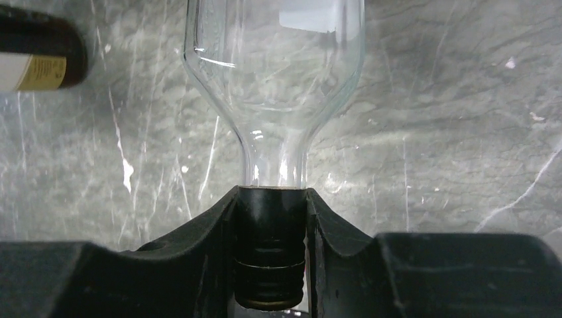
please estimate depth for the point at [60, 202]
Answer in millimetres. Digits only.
376
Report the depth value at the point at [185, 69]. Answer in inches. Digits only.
10.0
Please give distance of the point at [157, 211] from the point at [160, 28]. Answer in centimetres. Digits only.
18.4
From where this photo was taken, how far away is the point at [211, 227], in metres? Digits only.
0.087
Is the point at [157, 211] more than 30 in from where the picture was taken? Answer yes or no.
No
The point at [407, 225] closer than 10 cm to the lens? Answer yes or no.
No
